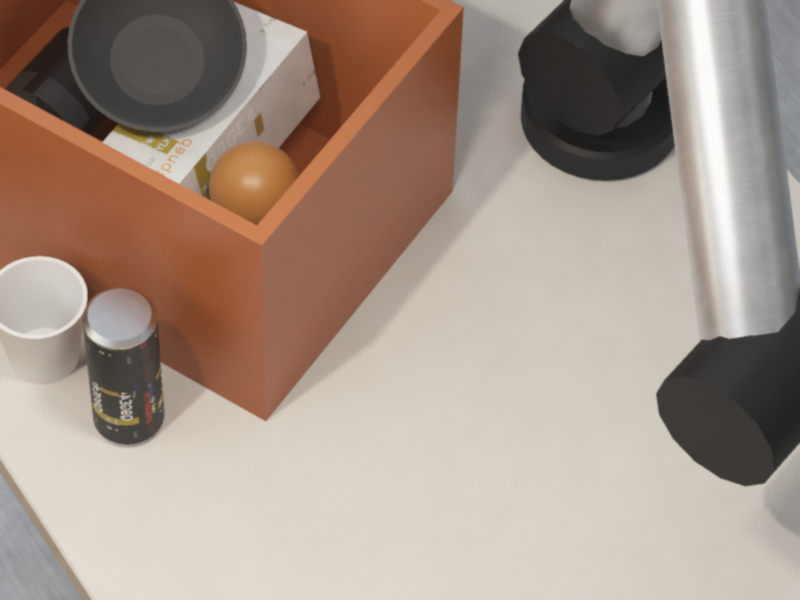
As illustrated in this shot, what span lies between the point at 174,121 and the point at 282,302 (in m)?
0.16

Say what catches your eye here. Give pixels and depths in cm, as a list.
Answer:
- cup (41,318): 228.2 cm
- ball (251,179): 217.4 cm

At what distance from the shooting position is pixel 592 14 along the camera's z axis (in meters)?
2.27

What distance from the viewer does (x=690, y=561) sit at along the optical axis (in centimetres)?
218.8

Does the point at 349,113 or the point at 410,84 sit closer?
the point at 410,84

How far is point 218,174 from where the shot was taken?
7.175 ft

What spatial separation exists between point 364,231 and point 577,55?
0.21 metres

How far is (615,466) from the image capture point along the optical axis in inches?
87.96

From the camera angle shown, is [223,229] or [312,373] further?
[312,373]

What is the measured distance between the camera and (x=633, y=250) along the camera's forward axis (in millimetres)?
2350

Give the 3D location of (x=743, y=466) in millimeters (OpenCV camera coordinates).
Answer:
(234, 113, 2059)

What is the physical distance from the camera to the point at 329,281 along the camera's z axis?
7.305ft

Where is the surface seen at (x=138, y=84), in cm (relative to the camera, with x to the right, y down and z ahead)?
(-19.2, -15.9, 222.7)

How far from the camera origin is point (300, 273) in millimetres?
2165

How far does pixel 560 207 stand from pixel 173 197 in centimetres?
39.7

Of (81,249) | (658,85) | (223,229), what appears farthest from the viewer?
(658,85)

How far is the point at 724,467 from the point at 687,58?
0.922 feet

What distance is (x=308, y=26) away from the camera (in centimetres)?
230.9
